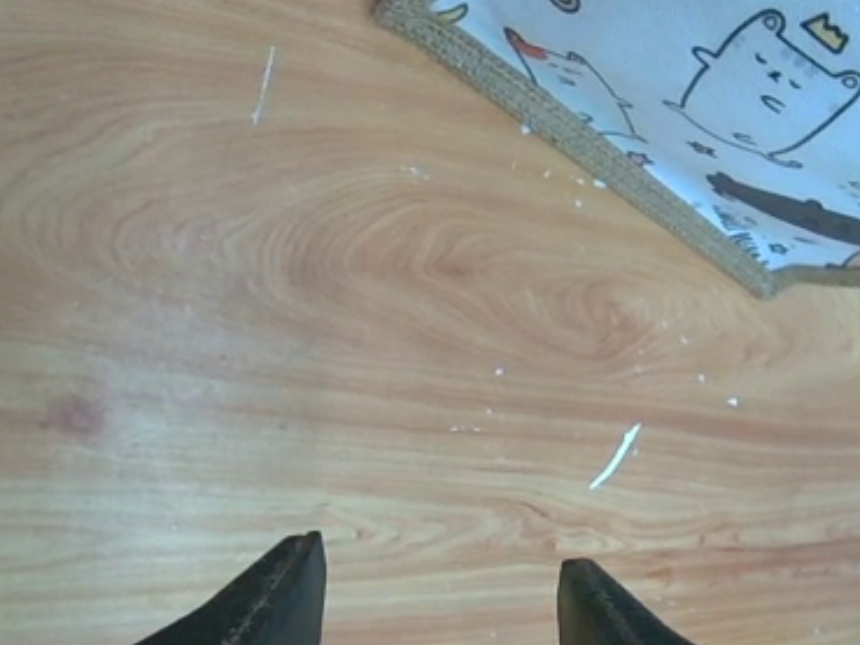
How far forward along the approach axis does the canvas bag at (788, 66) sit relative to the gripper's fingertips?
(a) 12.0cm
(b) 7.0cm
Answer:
a
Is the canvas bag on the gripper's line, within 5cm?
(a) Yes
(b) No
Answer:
b
